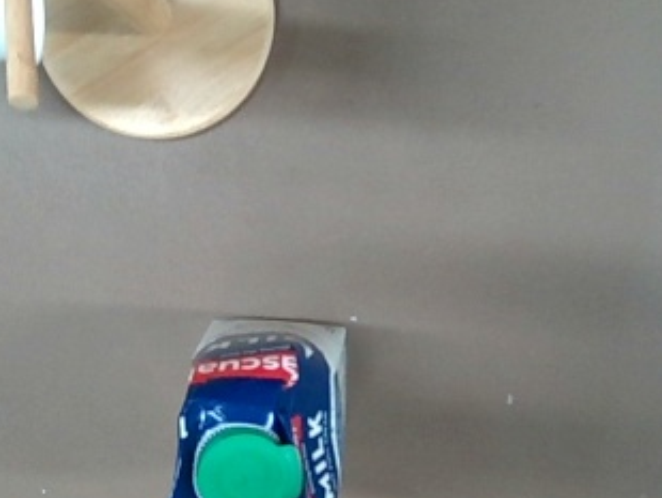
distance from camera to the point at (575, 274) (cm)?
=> 46.0 centimeters or so.
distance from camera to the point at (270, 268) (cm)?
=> 46.0 centimeters or so.
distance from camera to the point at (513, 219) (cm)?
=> 45.8 centimeters or so.
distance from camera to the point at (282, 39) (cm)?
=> 45.1 centimeters or so.
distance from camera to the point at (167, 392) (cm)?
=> 46.7 centimeters or so.
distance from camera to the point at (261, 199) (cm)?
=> 45.7 centimeters or so.
